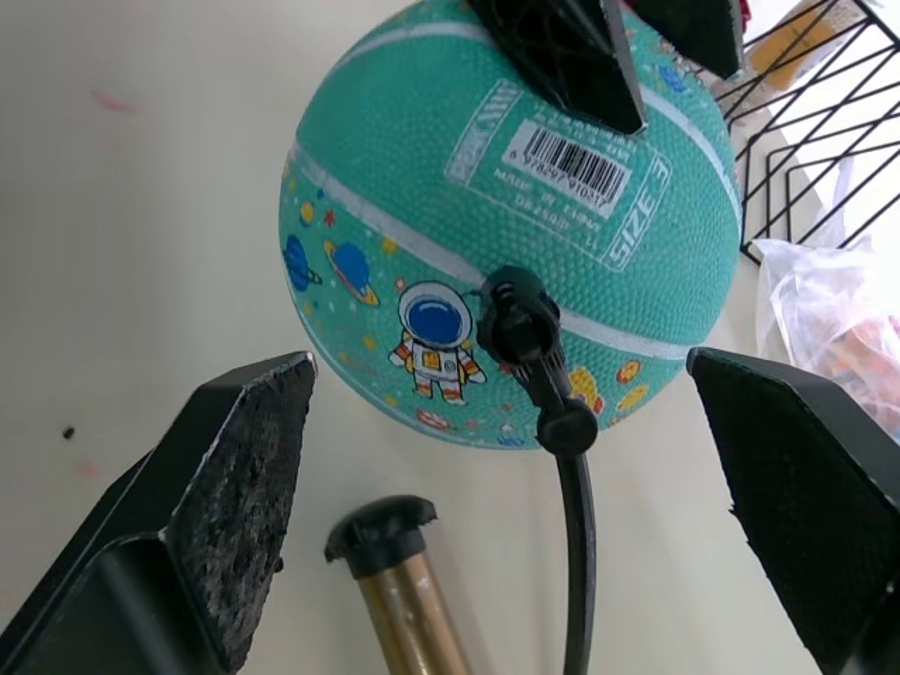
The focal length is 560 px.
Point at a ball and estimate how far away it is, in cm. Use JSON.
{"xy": [436, 175], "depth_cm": 13.6}
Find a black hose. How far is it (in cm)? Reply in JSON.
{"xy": [573, 467], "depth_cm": 13.7}
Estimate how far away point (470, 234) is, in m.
0.135
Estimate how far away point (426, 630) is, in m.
0.203
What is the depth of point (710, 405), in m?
0.096
